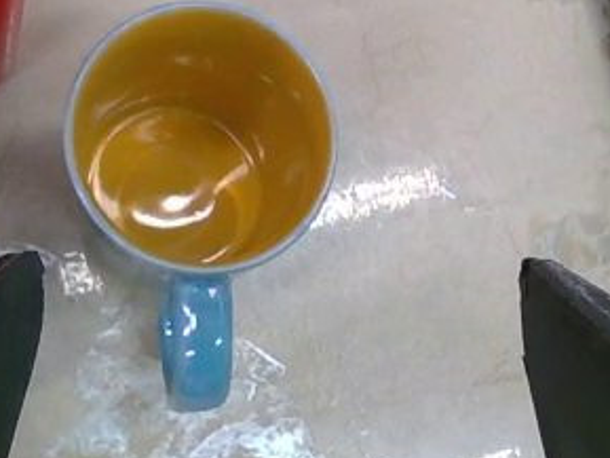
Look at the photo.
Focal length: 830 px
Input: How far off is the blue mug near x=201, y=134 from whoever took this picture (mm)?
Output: 356 mm
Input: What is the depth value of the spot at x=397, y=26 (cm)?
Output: 39.6 cm
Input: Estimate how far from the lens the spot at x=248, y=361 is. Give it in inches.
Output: 14.2 in
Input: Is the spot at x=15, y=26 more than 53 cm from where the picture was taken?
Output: no
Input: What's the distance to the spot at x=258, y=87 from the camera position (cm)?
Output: 30.1 cm
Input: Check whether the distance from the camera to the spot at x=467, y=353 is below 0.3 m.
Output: no
